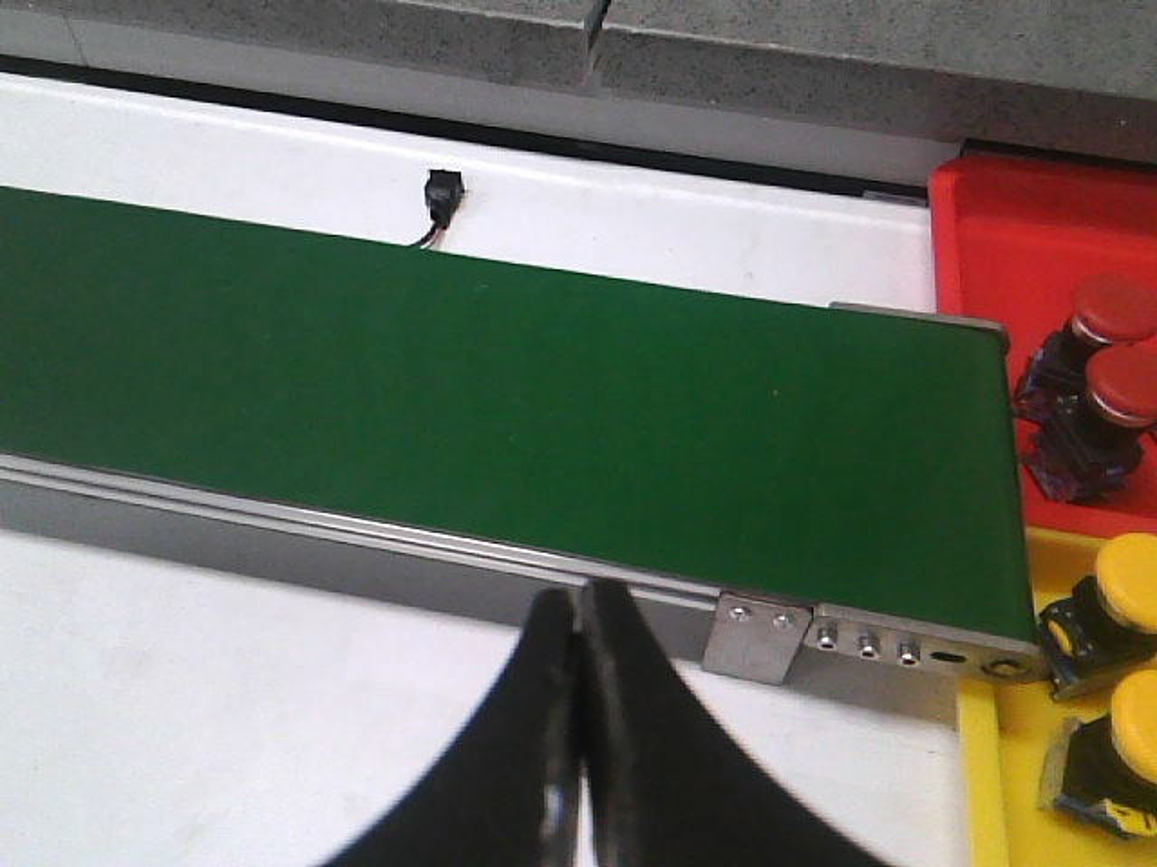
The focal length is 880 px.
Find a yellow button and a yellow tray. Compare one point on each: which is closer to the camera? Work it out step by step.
Yellow button: pixel (1127, 560), depth ~ 31.5 cm
Yellow tray: pixel (1009, 723), depth ~ 35.4 cm
Depths: 31.5 < 35.4
Closer to the camera: yellow button
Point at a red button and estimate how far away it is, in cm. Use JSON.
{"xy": [1114, 307], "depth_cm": 38.8}
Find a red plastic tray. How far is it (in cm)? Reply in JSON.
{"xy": [1022, 226], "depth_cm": 52.7}
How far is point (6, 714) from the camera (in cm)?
36.1
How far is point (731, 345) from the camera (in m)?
0.386
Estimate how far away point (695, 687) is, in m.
0.367
